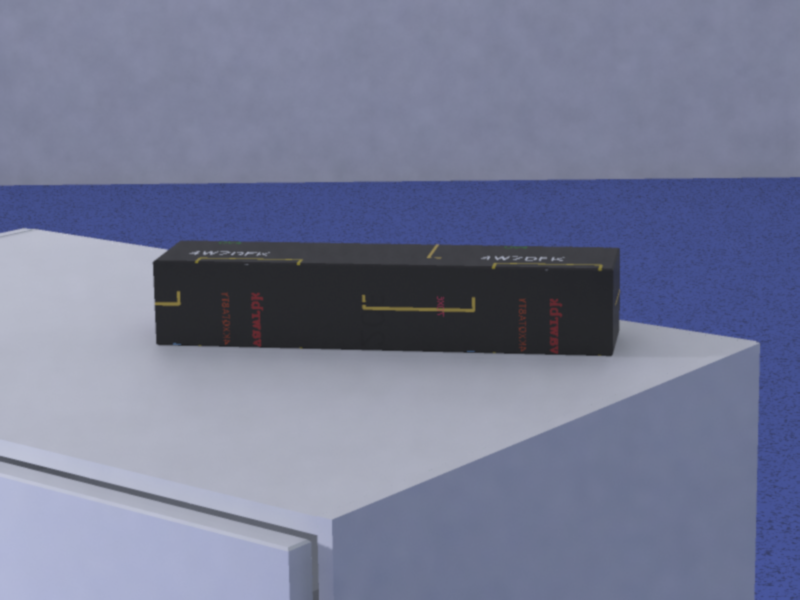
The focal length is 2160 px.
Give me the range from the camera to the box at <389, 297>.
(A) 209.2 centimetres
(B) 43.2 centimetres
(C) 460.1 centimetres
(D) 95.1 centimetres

(D) 95.1 centimetres

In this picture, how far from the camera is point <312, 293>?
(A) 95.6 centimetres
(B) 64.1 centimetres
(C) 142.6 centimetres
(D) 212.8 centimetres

(A) 95.6 centimetres

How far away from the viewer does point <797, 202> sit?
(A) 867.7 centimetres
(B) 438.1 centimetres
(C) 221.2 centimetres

(B) 438.1 centimetres

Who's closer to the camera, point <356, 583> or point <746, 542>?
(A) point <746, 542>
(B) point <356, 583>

(B) point <356, 583>

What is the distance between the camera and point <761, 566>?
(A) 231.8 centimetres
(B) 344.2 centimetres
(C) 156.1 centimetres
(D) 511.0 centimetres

(A) 231.8 centimetres

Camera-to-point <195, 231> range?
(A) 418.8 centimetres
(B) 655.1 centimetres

(A) 418.8 centimetres

